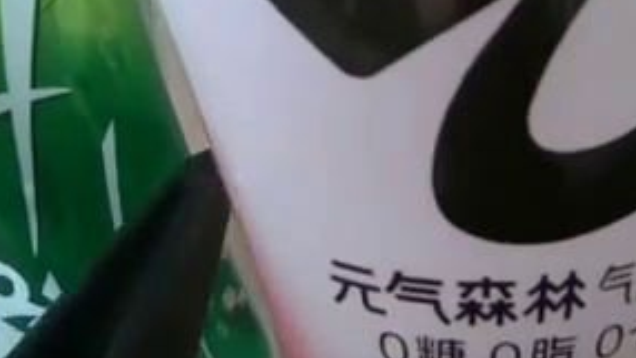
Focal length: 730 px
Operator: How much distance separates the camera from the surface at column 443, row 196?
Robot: 0.062 m
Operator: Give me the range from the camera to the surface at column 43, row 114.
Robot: 0.115 m
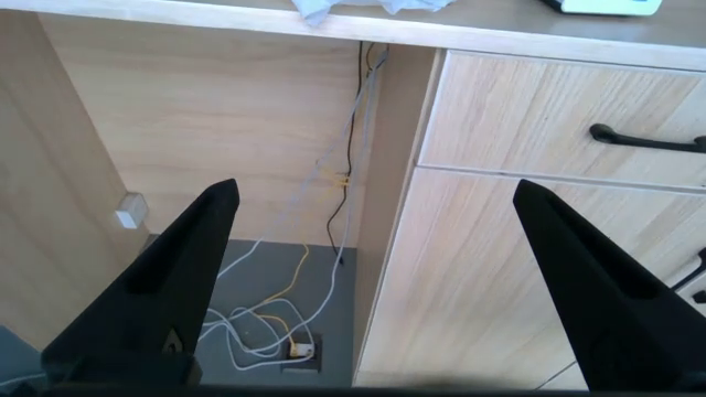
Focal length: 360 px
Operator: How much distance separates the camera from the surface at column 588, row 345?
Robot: 0.094 m
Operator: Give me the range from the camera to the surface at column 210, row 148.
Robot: 1.002 m
